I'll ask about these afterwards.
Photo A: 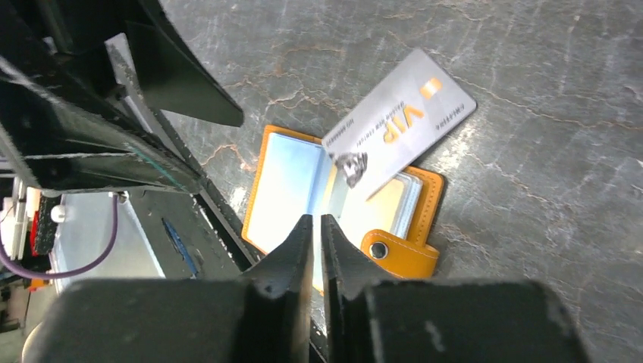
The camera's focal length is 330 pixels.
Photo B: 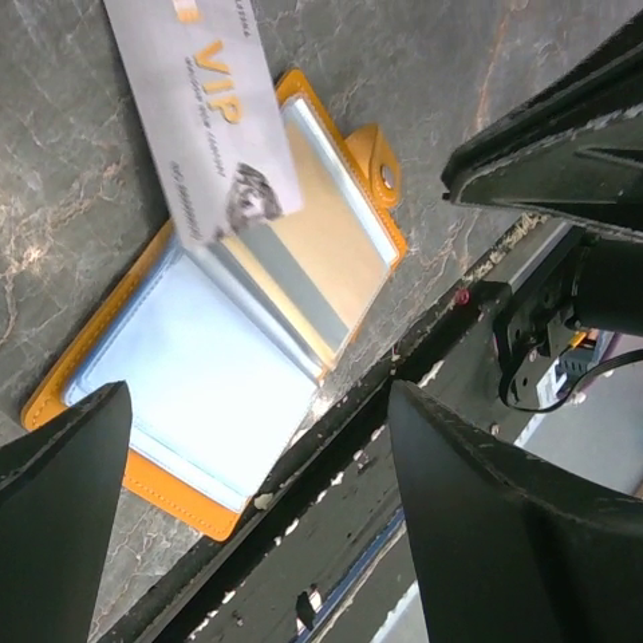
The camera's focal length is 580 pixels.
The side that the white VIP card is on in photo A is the right.
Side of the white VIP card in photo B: left.
